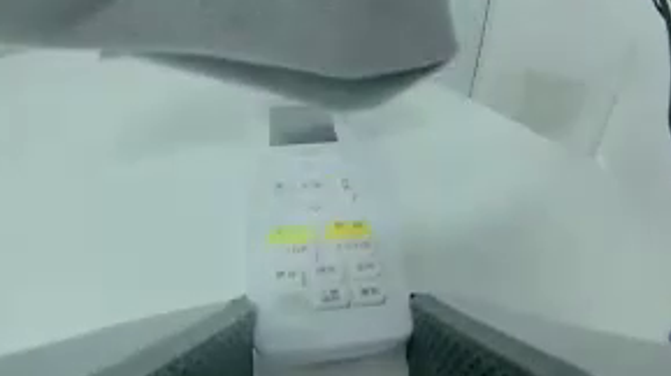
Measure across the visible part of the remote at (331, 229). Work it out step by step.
Physical span ≈ 4.7 cm
Opposite edges: (248, 243), (391, 220)
Apparent span = sqrt((391 - 248)^2 + (243 - 220)^2) = 145 px
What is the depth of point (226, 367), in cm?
7.2
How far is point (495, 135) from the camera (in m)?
0.22
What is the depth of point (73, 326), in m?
0.10
